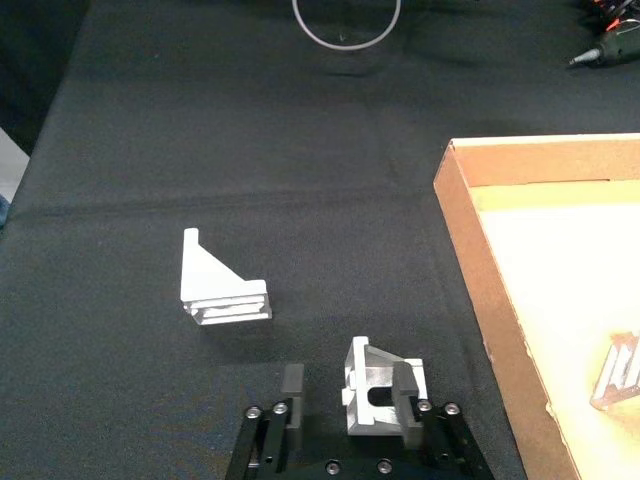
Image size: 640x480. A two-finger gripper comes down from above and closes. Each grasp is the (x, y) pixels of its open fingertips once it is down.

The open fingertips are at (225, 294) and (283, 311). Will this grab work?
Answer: No

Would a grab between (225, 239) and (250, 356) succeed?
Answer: Yes

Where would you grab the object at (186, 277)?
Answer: [[217, 351], [233, 247]]

